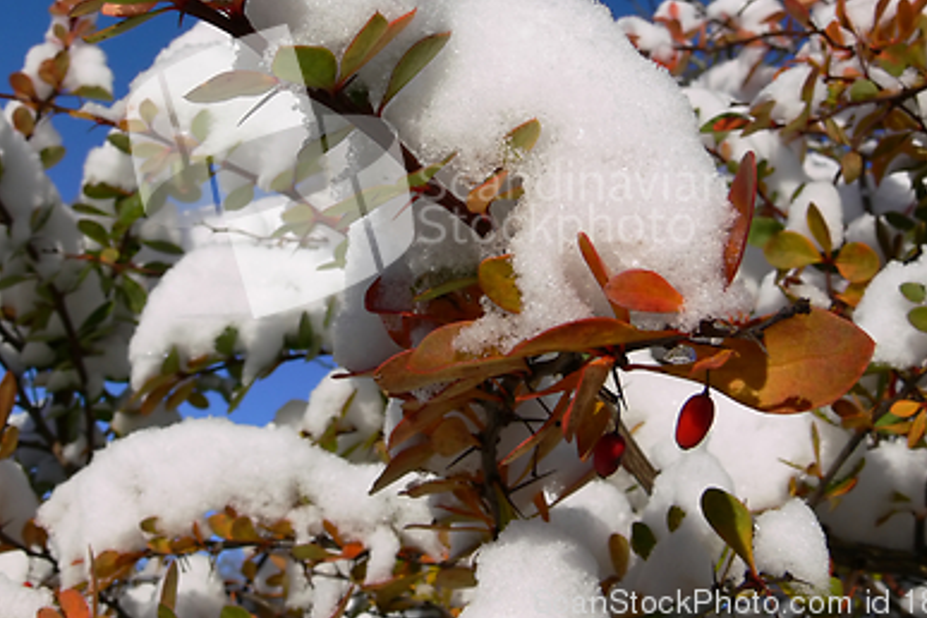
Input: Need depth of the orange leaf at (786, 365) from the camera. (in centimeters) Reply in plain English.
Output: Depth: 14.9 centimetres.
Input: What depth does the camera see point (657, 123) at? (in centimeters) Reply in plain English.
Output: Roughly 16.9 centimetres from the viewpoint.
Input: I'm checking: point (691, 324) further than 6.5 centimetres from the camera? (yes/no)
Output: yes
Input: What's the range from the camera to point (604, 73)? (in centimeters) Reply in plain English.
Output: Roughly 17.5 centimetres.
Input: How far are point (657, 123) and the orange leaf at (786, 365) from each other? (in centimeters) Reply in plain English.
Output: They're about 4.7 centimetres apart.
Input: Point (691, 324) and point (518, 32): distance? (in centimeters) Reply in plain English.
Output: My estimate is 6.3 centimetres.
